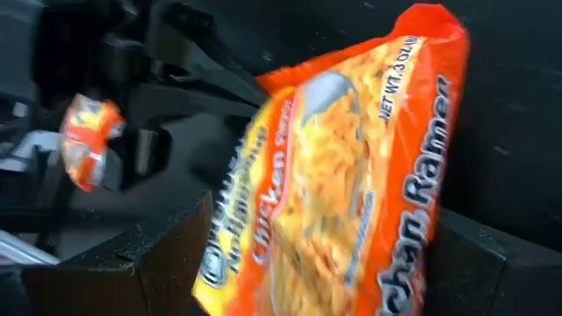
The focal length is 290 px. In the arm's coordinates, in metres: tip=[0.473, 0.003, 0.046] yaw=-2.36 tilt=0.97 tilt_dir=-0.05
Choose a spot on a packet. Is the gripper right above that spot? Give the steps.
Packet: pixel (342, 183)
Where the gripper would land: (307, 204)
Gap right in the picture ≈ 0.019 m
Gap up in the picture ≈ 0.005 m
Picture right, in the arm's axes = (cos(yaw), sin(yaw)) = (cos(-2.36), sin(-2.36)) = (-0.710, -0.704)
Picture up, in the arm's axes = (-sin(yaw), cos(yaw)) = (0.704, -0.710)
Move = gap right * picture right + gap up * picture up = 0.019 * (-0.710, -0.704) + 0.005 * (0.704, -0.710) = (-0.010, -0.017) m
New position = tip + move = (0.473, 0.003) + (-0.010, -0.017) = (0.463, -0.014) m
Distance to move = sqrt((-0.010)^2 + (-0.017)^2) = 0.01972 m
Lined up (within 0.02 m)? 0.01972 < 0.02, so yes
